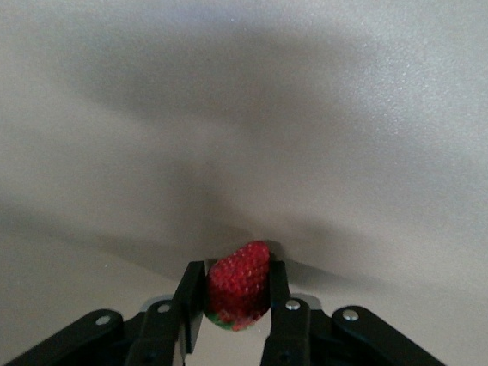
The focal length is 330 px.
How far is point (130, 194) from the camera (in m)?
0.153
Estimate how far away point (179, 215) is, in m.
0.153
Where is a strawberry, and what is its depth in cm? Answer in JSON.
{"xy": [238, 301], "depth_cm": 13.3}
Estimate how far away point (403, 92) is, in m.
0.129
